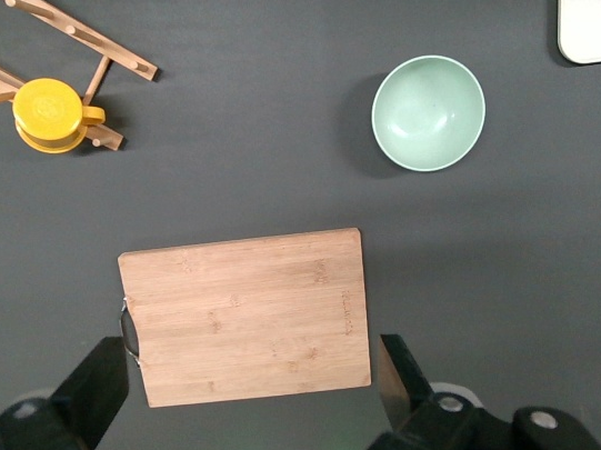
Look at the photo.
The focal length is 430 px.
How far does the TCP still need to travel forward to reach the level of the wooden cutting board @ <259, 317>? 17 in
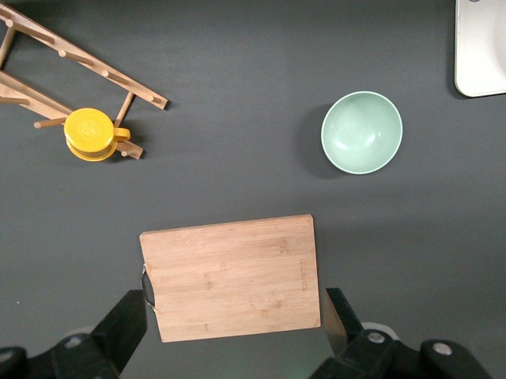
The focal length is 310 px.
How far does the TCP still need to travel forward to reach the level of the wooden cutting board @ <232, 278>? 17 in
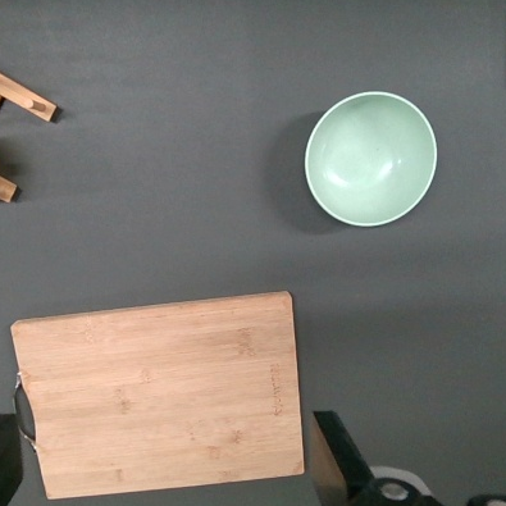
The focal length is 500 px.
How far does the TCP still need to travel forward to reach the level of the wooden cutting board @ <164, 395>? 17 in
